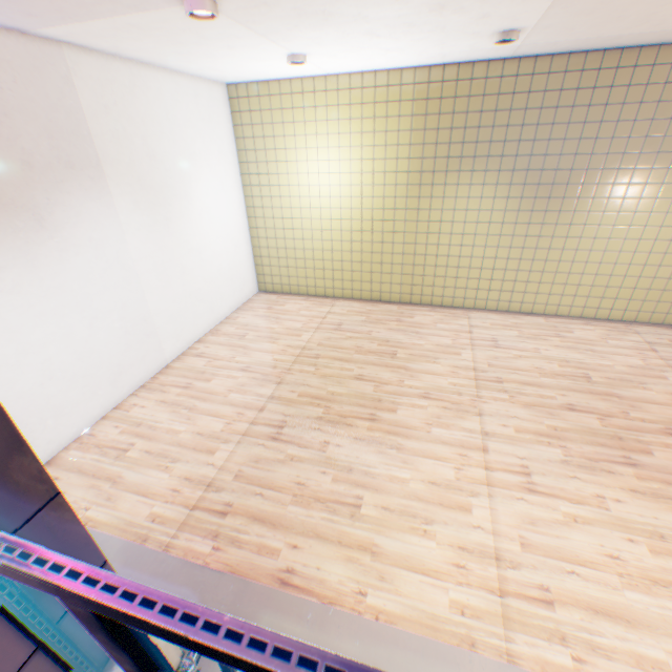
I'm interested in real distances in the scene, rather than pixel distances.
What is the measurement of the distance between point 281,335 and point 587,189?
20.2ft

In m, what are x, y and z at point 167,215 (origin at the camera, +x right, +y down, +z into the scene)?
(-2.80, -1.99, 5.57)

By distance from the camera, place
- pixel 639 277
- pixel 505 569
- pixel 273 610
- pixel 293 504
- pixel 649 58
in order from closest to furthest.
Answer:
1. pixel 273 610
2. pixel 505 569
3. pixel 293 504
4. pixel 649 58
5. pixel 639 277

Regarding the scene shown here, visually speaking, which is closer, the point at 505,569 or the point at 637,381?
the point at 505,569

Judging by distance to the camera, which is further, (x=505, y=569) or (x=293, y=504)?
(x=293, y=504)

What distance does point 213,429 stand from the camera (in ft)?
15.0

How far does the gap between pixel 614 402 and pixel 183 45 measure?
7.34m

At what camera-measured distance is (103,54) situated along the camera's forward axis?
427cm

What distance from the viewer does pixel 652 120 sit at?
527cm

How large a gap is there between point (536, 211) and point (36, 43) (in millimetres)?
7488

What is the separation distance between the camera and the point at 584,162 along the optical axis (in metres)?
5.75

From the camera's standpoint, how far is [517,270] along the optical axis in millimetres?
6867

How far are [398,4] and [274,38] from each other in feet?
5.19

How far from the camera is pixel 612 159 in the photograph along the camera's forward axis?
18.5ft

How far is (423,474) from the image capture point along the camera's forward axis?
3.85 metres

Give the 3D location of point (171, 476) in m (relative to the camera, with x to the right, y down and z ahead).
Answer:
(-1.92, 1.64, 3.93)

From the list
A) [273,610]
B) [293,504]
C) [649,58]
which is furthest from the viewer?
[649,58]

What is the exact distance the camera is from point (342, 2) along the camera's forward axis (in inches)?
118

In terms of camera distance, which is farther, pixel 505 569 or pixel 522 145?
pixel 522 145

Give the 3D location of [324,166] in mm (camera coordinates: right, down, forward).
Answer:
(-227, -3489, 6914)

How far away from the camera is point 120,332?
4.95 meters

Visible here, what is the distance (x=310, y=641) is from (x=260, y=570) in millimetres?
692

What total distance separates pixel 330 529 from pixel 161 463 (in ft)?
7.35
